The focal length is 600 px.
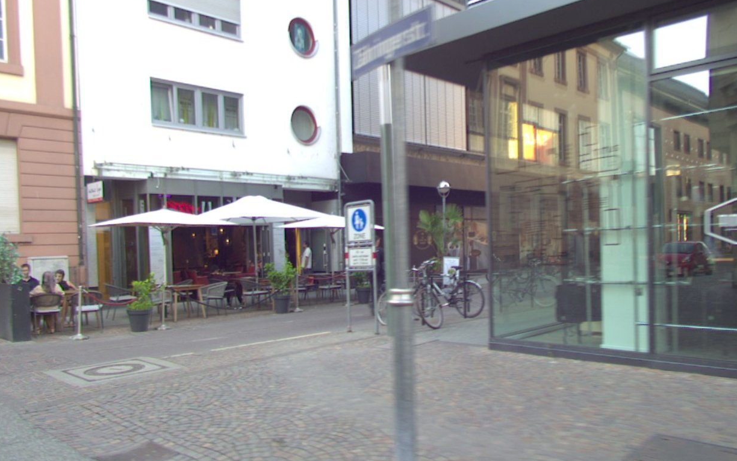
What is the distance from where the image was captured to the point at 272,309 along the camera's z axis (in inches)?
589

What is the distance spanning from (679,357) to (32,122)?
14305 mm

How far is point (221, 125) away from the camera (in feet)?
59.5

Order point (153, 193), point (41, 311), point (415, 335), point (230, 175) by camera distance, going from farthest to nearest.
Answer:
point (230, 175)
point (153, 193)
point (41, 311)
point (415, 335)

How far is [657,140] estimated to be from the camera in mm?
6608

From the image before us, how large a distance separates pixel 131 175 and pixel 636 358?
44.3ft

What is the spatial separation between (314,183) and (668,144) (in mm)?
14890

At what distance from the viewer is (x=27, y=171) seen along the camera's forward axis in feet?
46.8

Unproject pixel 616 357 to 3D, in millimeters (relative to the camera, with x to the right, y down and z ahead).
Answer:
(2812, 1402, 6690)

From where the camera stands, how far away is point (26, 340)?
10807 mm

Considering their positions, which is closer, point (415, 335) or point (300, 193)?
point (415, 335)

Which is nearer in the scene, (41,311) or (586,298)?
(586,298)

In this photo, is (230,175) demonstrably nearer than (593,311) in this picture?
No

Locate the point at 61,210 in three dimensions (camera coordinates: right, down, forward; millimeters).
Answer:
(-7385, -452, 14709)

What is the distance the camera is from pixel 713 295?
283 inches

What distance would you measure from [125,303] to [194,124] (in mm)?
6160

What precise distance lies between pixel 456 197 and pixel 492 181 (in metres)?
17.9

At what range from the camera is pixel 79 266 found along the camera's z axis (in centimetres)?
1486

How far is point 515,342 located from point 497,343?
0.85 ft

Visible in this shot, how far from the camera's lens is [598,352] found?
6.79 meters

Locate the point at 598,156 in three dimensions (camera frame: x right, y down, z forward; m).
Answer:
(2.67, -0.82, 6.91)

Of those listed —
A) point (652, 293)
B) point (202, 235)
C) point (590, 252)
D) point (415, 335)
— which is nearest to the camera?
point (652, 293)

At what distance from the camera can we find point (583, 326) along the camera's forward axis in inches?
323
